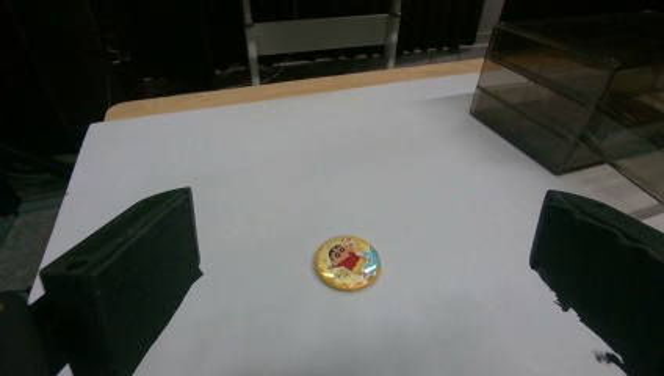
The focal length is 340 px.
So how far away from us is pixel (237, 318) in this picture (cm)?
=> 20.0 cm.
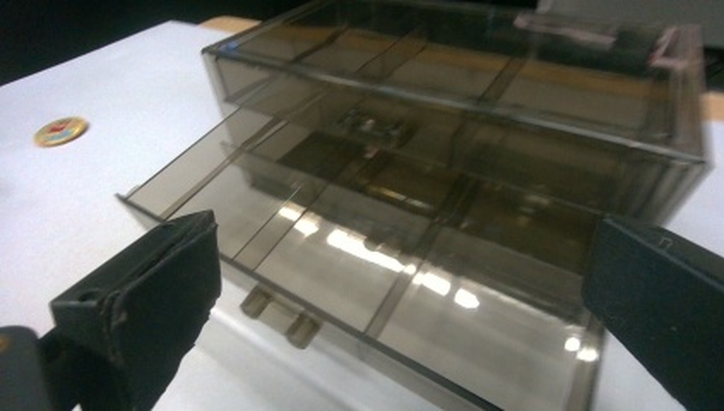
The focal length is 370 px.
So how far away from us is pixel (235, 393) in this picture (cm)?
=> 17.4 cm.
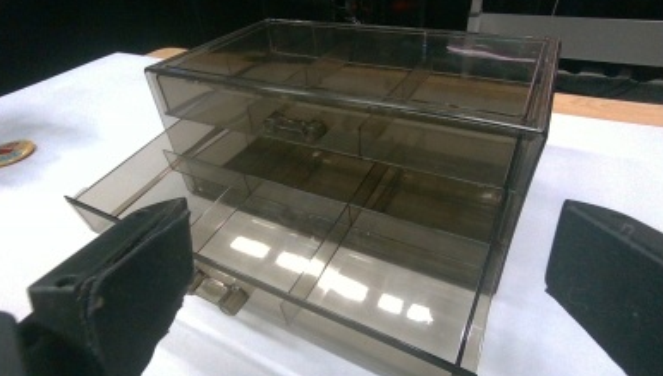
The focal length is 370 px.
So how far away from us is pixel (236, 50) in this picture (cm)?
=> 29.5 cm.
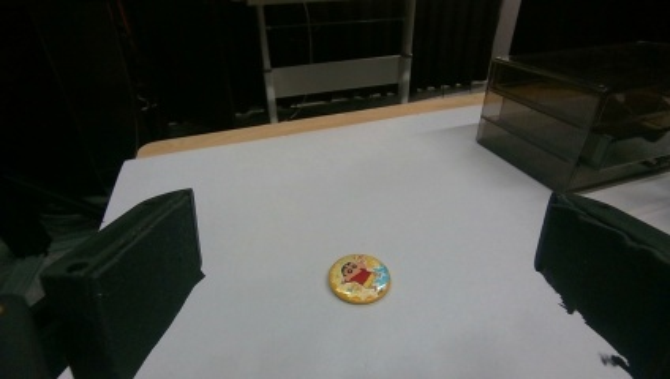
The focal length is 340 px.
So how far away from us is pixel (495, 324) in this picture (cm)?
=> 21.5 cm.
